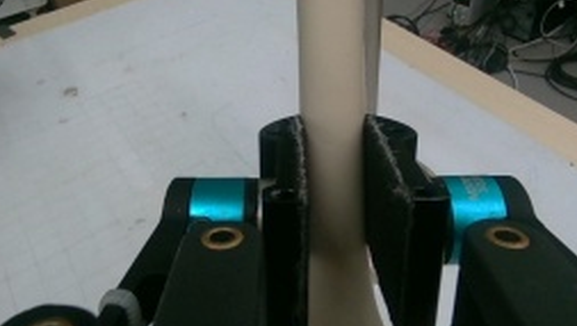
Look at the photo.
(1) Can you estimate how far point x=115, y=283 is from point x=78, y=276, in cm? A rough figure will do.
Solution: 3cm
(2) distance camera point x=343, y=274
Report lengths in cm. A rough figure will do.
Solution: 11cm
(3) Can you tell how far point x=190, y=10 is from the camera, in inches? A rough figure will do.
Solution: 28in
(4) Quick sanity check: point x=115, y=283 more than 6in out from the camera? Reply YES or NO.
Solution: YES
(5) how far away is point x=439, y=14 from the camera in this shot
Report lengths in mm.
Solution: 1868mm
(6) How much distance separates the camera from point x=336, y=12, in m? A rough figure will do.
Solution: 0.09m
